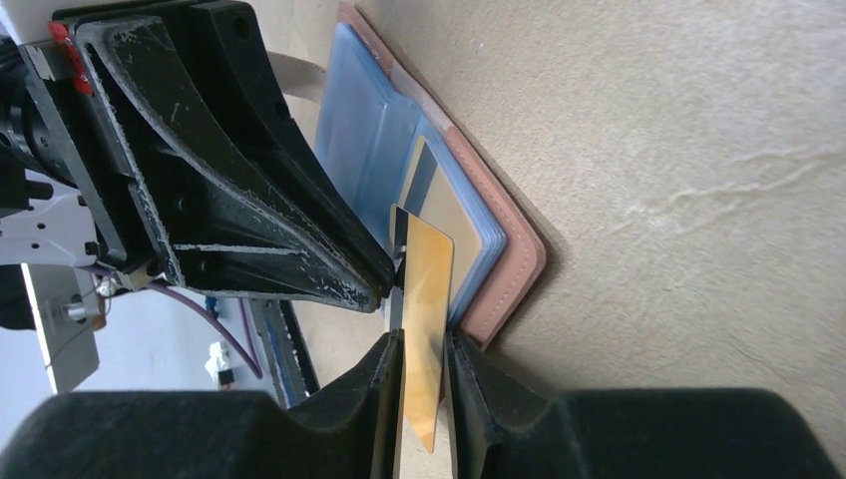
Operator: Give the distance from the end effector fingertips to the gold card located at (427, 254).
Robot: ~0.034 metres
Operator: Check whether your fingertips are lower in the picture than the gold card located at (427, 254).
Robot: yes
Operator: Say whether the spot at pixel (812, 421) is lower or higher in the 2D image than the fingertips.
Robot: lower
